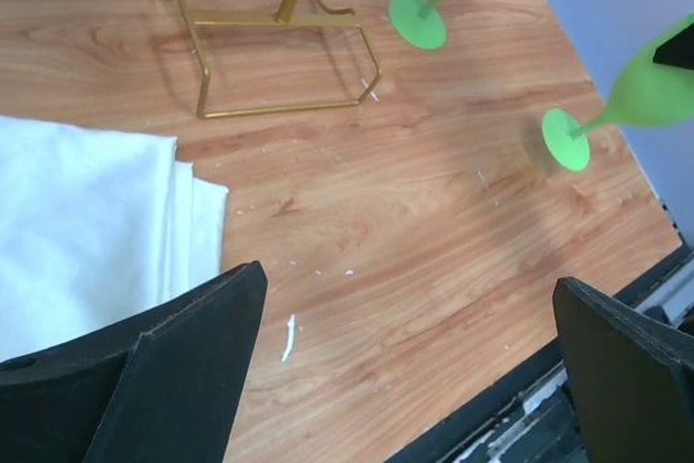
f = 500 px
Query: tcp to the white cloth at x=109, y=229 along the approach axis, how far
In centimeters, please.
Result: 10.6 cm more.
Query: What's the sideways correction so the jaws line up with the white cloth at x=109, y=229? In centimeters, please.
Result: My estimate is 18.7 cm left.
